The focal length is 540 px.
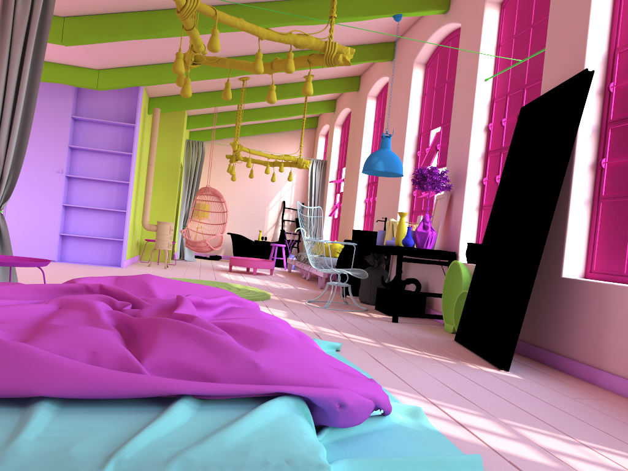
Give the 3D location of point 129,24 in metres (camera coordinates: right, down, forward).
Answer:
(-2.07, -2.44, 6.10)

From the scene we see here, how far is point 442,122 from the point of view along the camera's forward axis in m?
7.25

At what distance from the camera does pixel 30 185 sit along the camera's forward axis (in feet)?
28.0

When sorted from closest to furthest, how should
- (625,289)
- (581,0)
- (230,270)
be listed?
(625,289) → (581,0) → (230,270)

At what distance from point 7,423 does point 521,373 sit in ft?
11.0

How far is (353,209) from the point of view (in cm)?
1035

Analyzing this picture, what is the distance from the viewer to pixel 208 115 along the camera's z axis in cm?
1223

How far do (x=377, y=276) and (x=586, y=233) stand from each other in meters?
3.30

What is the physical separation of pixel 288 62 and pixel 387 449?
339 centimetres

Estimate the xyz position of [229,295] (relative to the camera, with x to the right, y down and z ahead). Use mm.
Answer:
(-442, 282, 2829)

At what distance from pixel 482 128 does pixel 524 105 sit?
106 centimetres

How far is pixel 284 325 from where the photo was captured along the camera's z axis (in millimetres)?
2606

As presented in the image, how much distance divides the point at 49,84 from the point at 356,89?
5.51m

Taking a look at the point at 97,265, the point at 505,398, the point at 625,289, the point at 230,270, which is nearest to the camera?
the point at 505,398

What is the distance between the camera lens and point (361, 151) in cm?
1023

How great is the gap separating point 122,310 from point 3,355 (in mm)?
834

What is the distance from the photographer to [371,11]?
665 centimetres

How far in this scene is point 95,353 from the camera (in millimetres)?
1711

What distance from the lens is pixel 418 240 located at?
6.04 m

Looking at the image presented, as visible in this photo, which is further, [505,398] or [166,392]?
[505,398]

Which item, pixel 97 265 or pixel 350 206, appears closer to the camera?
pixel 97 265

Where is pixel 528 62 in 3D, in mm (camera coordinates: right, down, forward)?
(2121, -1771, 5365)
